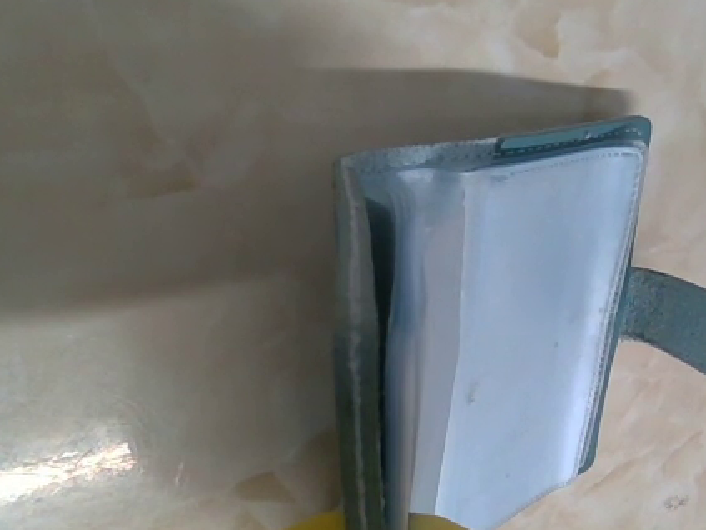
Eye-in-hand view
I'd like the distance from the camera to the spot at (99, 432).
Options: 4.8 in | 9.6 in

4.8 in

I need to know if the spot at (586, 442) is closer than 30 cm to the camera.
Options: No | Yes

Yes

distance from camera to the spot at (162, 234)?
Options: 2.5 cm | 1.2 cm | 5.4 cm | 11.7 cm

11.7 cm

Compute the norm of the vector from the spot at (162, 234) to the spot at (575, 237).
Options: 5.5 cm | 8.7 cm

8.7 cm

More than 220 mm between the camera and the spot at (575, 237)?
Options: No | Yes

No

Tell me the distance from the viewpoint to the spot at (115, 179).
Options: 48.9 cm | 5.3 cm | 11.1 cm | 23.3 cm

11.1 cm

